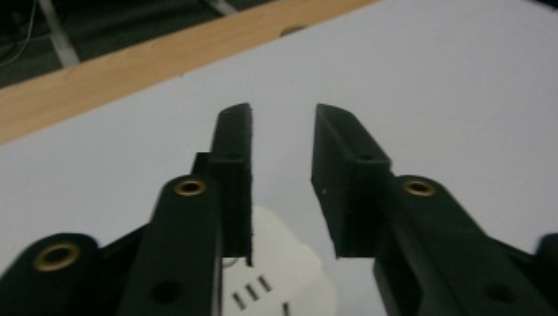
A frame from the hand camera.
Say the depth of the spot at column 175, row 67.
The spot at column 175, row 67 sits 32.7 cm from the camera.
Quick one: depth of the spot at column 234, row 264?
The z-distance from the camera to the spot at column 234, row 264 is 15.4 cm.
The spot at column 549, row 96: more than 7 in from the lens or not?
yep
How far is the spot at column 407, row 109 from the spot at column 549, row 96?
The 3D distance between the spot at column 407, row 109 and the spot at column 549, row 96 comes to 12.5 cm.
